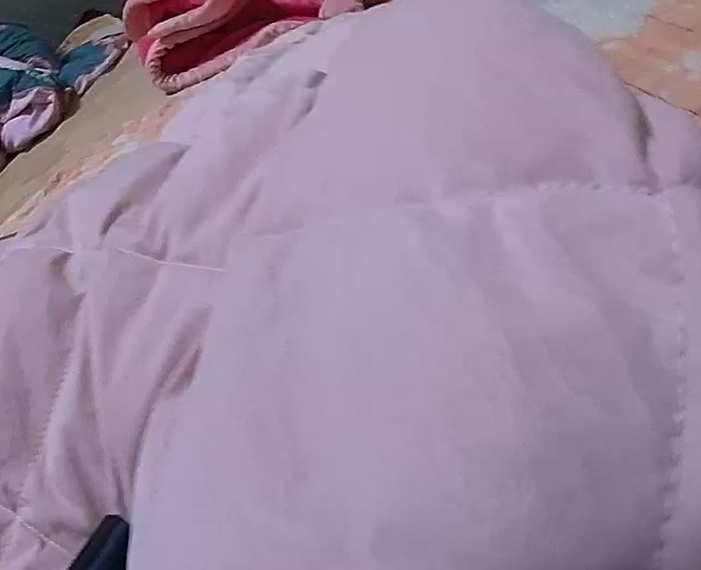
With the spot at 7,253 as zero, what's the depth of the spot at 89,37, in inches? Answer in JSON.
Answer: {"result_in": 53.8}
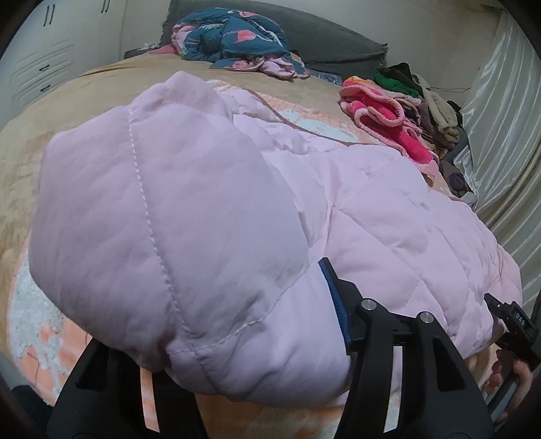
With the spot at 264,199 as zero, what's the depth of the large pale pink quilted coat located at 389,203, in inches? Answer in JSON.
Answer: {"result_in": 2.4}
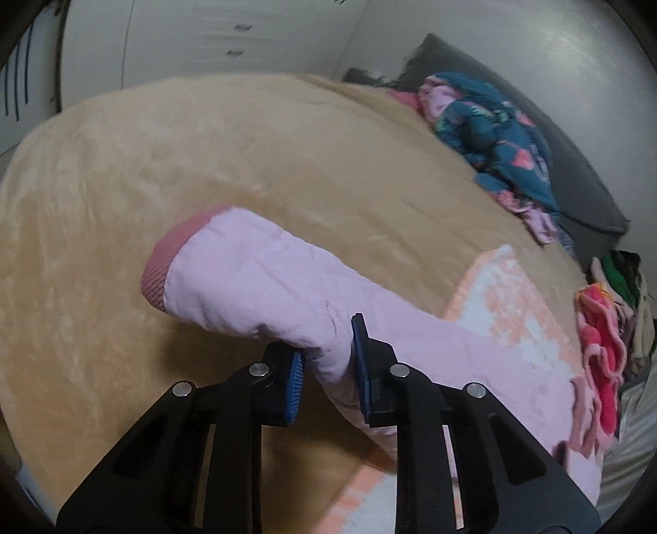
With the spot at 471,397 as zero, what's the depth of the tan blanket located at 164,156, in inches? Answer in JSON.
Answer: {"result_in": 9.3}
